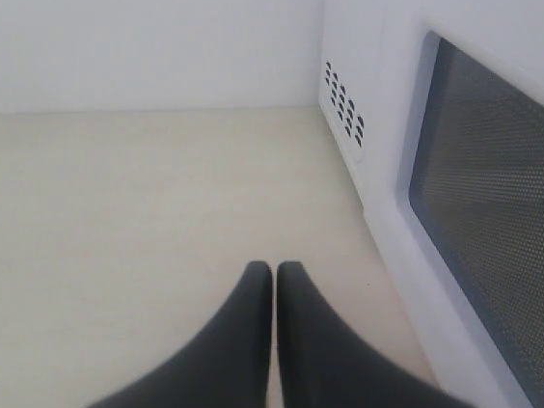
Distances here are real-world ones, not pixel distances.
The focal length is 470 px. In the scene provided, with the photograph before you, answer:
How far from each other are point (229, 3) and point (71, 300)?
15.51 inches

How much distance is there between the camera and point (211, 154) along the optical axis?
563mm

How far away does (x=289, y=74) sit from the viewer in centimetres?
64.2

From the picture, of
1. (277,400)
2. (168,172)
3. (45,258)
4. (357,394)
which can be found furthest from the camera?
(168,172)

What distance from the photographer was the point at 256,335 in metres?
0.080

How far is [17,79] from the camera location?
1.988 ft

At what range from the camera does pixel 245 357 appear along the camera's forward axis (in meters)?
0.072

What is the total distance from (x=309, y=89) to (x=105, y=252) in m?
0.372

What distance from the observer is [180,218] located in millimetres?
457

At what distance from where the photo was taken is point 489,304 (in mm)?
251

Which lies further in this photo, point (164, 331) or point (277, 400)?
point (164, 331)

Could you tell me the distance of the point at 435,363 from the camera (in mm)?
314

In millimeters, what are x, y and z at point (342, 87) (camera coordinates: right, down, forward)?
(77, -126, 509)

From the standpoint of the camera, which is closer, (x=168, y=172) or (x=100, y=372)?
(x=100, y=372)

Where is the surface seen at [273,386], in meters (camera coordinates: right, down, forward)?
(0.000, 0.038, 0.102)

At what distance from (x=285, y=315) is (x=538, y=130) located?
16.5 cm

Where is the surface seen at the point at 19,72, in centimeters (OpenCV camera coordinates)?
(-31.6, -16.5, 60.1)

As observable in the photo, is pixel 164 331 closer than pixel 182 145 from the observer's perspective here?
Yes

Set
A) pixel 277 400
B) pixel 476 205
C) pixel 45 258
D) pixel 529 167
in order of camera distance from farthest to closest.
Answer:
pixel 45 258 > pixel 476 205 > pixel 529 167 > pixel 277 400

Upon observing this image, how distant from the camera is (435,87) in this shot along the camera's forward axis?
0.976 feet

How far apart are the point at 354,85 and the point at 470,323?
0.272m

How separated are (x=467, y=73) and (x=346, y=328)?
0.218 meters

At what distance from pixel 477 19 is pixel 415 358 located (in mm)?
218
